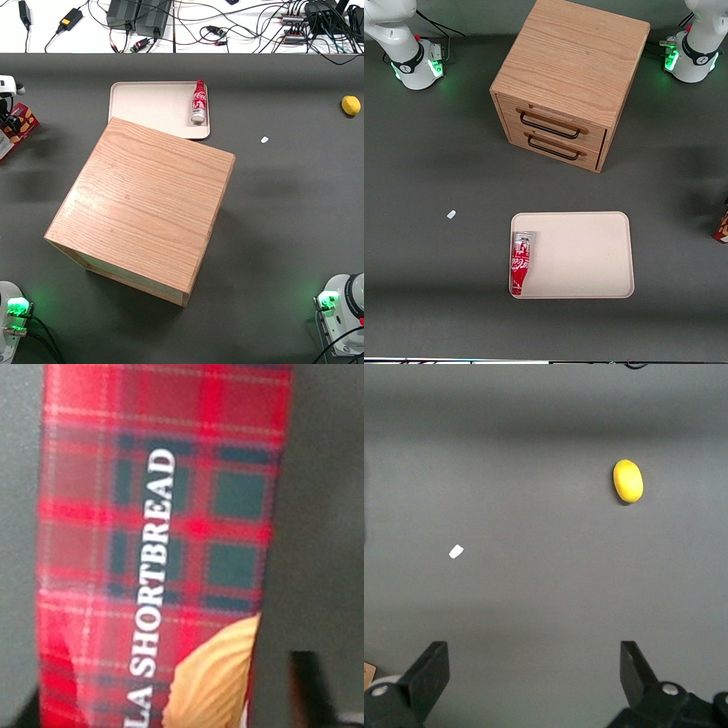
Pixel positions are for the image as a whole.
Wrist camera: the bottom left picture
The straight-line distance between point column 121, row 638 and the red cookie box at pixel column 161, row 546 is 0.7 inches.
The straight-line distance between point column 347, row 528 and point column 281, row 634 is 1.7 inches.
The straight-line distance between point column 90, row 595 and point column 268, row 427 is 1.7 inches.
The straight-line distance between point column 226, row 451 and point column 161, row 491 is 0.5 inches.
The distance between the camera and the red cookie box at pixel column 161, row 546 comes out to 4.3 inches.
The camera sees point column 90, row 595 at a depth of 4.5 inches.
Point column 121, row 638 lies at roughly 4.6 inches from the camera.
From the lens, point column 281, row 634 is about 8.5 inches away.
